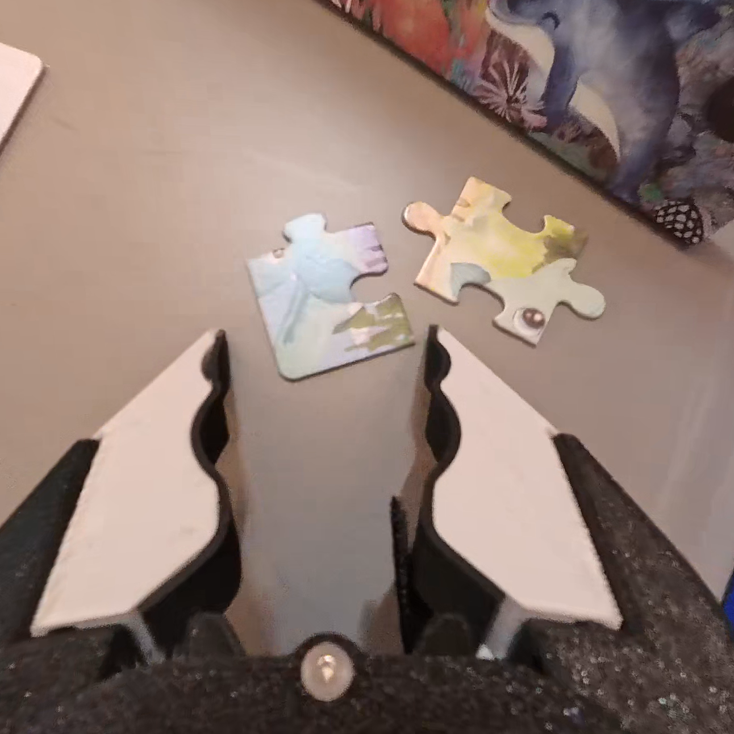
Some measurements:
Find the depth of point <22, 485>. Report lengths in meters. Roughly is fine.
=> 0.14 meters
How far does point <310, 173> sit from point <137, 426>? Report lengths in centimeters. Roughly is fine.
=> 11 centimeters
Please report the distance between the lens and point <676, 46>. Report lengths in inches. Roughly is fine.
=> 5 inches
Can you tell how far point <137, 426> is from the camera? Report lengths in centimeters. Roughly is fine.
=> 9 centimeters
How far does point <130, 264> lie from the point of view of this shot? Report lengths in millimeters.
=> 153 millimeters
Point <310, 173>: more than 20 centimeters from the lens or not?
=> no
